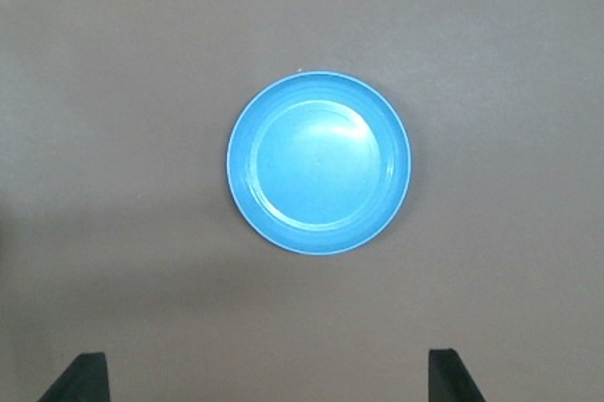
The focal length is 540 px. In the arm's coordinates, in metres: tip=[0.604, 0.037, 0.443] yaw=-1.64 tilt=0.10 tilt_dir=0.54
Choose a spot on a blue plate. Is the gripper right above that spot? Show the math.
Blue plate: at (318, 153)
Where the gripper would land: (313, 202)
Offset right in the image: about 0.006 m
Offset up in the image: about 0.053 m
Image right, in the arm's axes = (cos(yaw), sin(yaw)) = (cos(-1.64), sin(-1.64)) = (-0.069, -0.998)
Image up, in the arm's axes = (-sin(yaw), cos(yaw)) = (0.998, -0.069)
Move = offset right * image right + offset up * image up = 0.006 * (-0.069, -0.998) + 0.053 * (0.998, -0.069) = (0.052, -0.010) m
Target = tip + move = (0.604, 0.037) + (0.052, -0.010) = (0.656, 0.027) m
Length of the move = sqrt(0.052^2 + (-0.010)^2) = 0.053 m
Lined up (within 0.02 m)? 0.053 >= 0.02, so no
